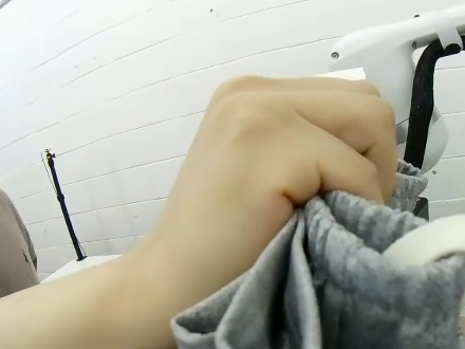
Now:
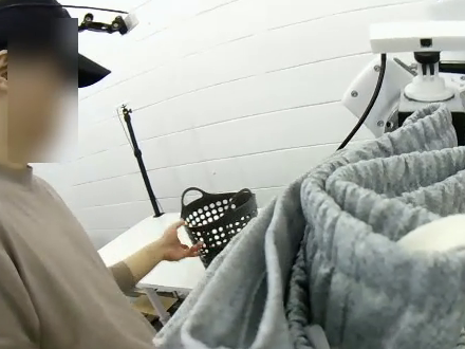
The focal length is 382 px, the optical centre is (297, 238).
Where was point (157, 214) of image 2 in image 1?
[80, 257]
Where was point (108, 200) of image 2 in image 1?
[38, 244]
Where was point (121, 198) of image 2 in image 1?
[49, 242]
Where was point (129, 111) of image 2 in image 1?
[52, 156]
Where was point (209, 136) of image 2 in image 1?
[130, 180]
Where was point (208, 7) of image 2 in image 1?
[129, 52]
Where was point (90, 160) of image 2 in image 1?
[20, 203]
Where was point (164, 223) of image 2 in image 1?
[85, 267]
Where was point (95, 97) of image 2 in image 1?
[21, 142]
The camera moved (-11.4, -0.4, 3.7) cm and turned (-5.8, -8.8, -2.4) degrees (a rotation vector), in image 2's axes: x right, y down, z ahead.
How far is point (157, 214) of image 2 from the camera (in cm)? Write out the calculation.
Same point in image 1: (80, 257)
Lens distortion: too large to triangulate
Depth ~ 175.3 cm
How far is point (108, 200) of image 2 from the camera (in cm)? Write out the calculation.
Same point in image 1: (38, 244)
Lens distortion: too large to triangulate
Depth ~ 234.2 cm
